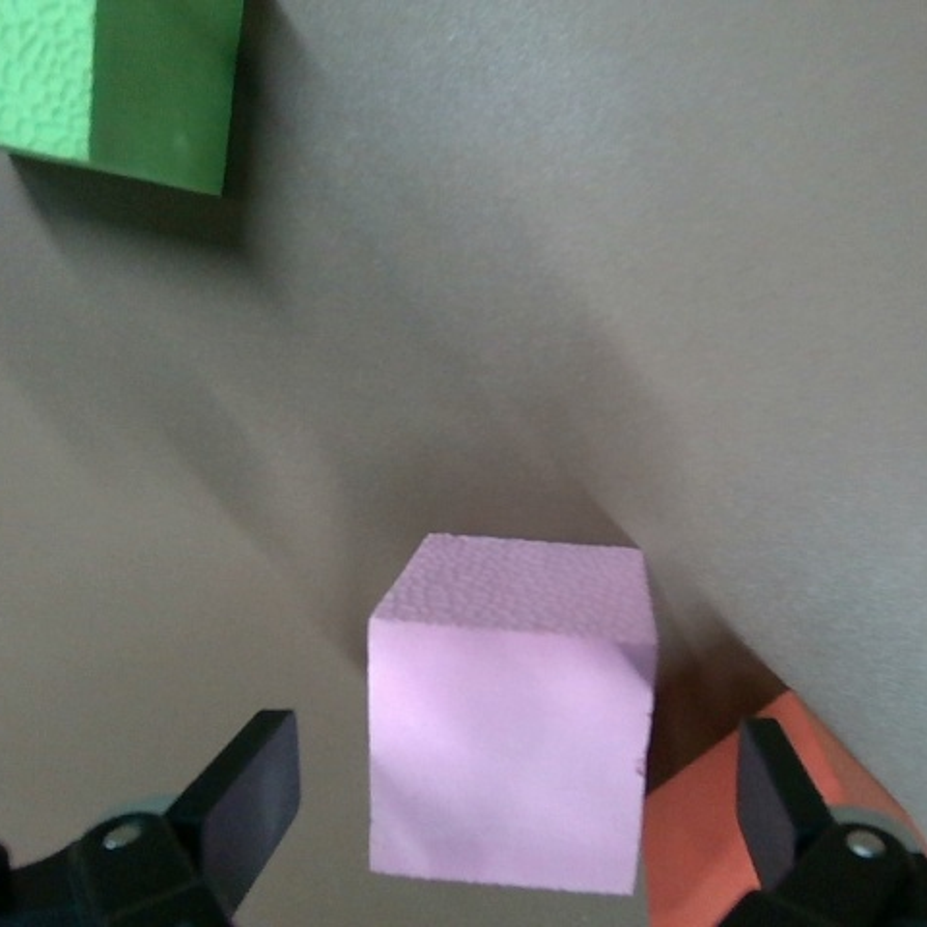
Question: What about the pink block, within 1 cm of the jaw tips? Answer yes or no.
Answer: No

